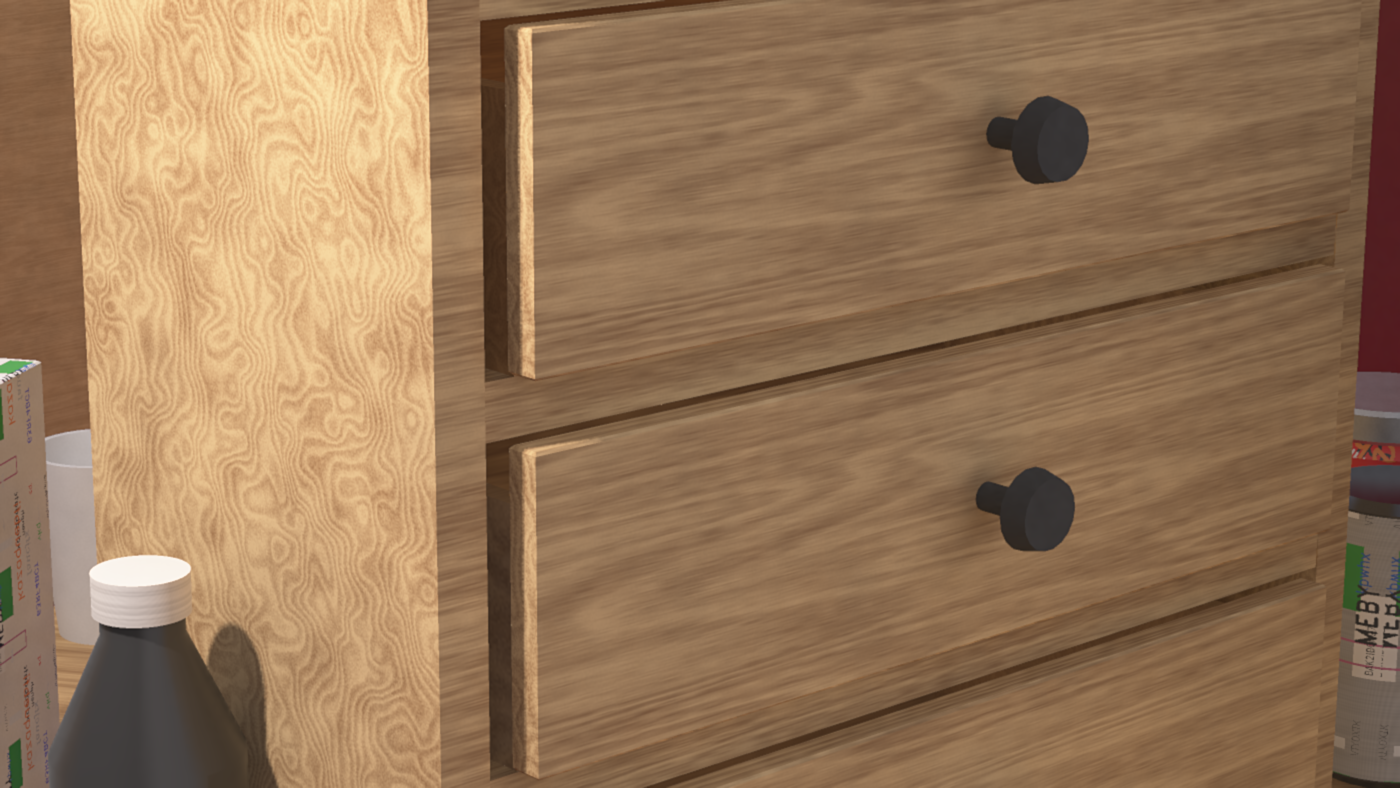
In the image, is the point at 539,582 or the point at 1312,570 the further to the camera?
the point at 1312,570

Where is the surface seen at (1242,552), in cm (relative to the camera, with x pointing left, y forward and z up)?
(-19.5, 109.5, -5.7)

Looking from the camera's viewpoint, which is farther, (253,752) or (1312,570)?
(1312,570)

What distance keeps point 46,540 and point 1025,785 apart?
36.4cm

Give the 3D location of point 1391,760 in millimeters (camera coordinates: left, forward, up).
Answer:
(-282, 1243, -149)

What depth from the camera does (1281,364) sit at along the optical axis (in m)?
1.089

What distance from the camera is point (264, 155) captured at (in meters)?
0.892

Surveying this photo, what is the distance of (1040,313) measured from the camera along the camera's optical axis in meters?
1.014

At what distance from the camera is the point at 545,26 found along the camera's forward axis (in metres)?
0.837

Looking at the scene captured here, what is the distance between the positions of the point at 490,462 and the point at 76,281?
11.872ft

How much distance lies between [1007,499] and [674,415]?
129 millimetres

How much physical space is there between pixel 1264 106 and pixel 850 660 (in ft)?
0.823

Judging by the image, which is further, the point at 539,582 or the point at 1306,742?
the point at 1306,742

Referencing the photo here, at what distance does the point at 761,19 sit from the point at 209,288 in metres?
0.188

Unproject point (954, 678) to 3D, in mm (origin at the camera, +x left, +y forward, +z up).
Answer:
(-85, 1021, -95)

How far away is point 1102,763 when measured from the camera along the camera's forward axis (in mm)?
1064

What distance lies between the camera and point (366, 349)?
2.851ft

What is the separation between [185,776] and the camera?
90.7cm

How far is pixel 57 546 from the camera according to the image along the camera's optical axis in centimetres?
140.3

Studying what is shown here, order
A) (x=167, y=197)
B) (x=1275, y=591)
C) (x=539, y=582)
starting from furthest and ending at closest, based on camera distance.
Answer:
(x=1275, y=591) → (x=167, y=197) → (x=539, y=582)

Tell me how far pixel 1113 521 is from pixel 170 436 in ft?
1.051

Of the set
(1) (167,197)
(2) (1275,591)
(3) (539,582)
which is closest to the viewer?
(3) (539,582)

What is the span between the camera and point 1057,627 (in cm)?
105.2
